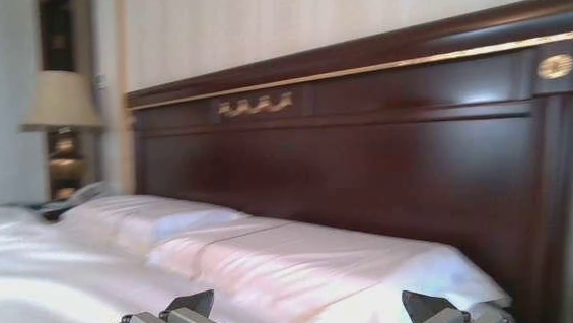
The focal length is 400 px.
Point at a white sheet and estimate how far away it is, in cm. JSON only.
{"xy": [311, 277], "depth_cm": 69.9}
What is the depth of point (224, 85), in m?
1.466
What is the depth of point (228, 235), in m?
0.986
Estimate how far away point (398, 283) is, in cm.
65.3
